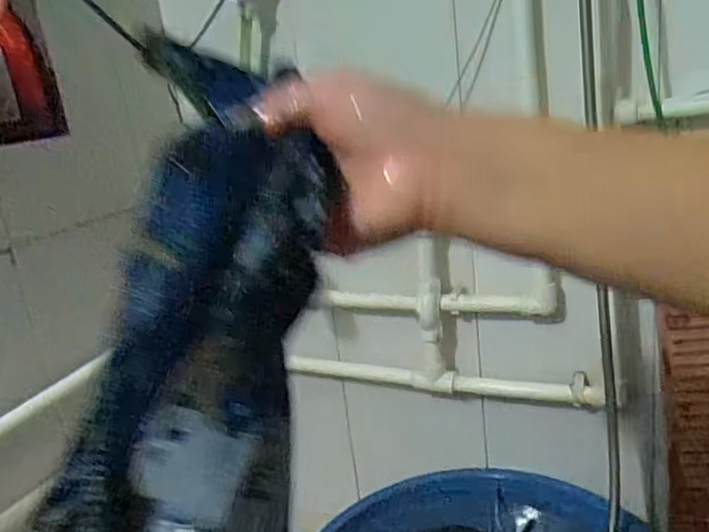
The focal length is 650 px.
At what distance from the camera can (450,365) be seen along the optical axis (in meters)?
0.997

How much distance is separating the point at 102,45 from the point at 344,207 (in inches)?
28.77

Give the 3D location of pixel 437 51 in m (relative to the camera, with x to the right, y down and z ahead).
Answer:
(0.145, -0.372, 1.133)

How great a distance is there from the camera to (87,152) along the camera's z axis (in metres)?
0.899

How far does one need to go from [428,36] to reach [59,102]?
58.3cm

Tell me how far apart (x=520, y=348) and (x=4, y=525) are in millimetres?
707

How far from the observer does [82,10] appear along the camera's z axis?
2.847 feet

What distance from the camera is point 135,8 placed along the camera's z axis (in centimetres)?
107.5

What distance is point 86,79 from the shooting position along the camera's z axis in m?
0.908

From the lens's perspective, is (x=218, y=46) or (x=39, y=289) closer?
(x=39, y=289)

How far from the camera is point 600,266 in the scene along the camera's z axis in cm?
30.0

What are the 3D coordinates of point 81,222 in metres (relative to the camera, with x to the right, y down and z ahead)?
(-0.372, -0.059, 0.886)

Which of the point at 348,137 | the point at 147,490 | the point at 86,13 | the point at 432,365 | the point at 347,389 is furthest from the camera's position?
the point at 347,389

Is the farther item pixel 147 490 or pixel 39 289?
pixel 39 289

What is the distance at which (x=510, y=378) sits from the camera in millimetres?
983

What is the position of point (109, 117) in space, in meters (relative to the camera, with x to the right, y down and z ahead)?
(-0.349, -0.211, 0.933)

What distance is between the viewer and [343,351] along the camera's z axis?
1048mm

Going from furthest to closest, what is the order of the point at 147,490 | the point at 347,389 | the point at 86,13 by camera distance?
1. the point at 347,389
2. the point at 86,13
3. the point at 147,490

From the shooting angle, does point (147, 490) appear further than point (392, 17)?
No

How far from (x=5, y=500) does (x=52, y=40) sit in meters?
0.592

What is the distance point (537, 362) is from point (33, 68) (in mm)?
819

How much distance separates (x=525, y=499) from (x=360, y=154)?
847 millimetres

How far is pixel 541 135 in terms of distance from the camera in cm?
30.0
